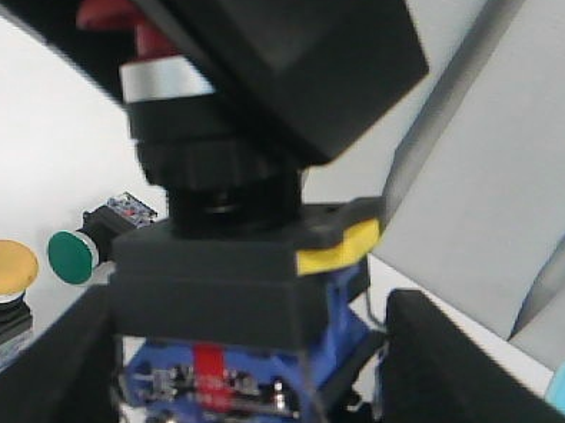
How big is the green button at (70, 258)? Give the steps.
Actual size ≈ 3.7 cm
Endpoints: (58, 234), (83, 282)
Size in the image = sqrt((83 - 58)^2 + (282 - 234)^2) = 54 px
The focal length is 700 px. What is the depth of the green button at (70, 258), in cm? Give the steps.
Depth = focal length * actual size / size in the image = 700 * 3.7 / 54 = 48.0 cm
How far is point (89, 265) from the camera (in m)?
0.476
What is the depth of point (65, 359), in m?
0.087
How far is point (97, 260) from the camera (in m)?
0.483
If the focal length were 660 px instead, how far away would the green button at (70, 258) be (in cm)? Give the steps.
Depth = focal length * actual size / size in the image = 660 * 3.7 / 54 = 45.2 cm
